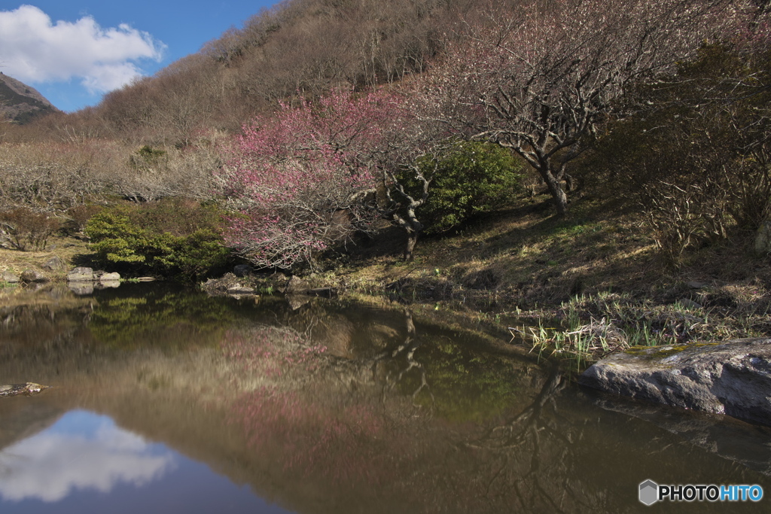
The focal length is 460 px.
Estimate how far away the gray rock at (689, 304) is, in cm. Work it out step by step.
Edges: (678, 300), (700, 307)
Actual span ≈ 33.6 cm
Span in the image = √((700 - 678)² + (307 - 300)²) = 23 px
Depth = focal length × actual span / span in the image = 460 × 33.6 / 23 = 672.0 cm
